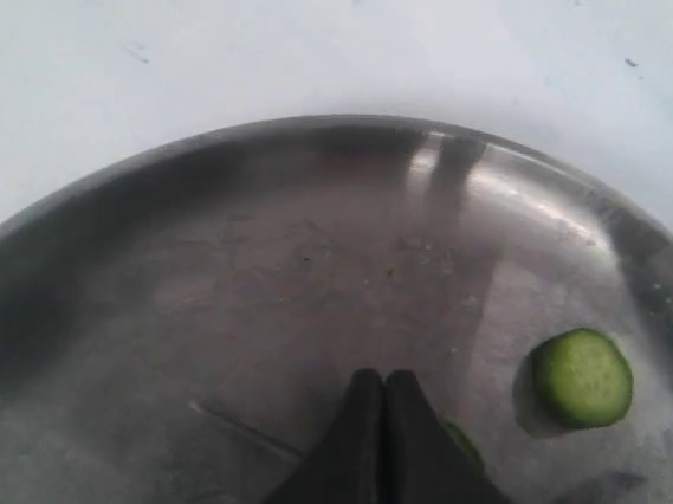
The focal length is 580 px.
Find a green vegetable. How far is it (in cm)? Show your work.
Pixel: (582, 373)
Edges: (567, 333), (598, 426)
Apparent size = √((598 − 567)² + (426 − 333)²) = 98 px
Actual size ≈ 2.6 cm
Depth = focal length × actual size / apparent size = 580 × 2.6 / 98 = 15.4 cm
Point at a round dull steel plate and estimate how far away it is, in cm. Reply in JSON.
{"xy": [195, 296], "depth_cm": 14.4}
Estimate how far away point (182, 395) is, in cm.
13.7
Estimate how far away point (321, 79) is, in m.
0.172
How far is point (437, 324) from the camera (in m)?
0.161
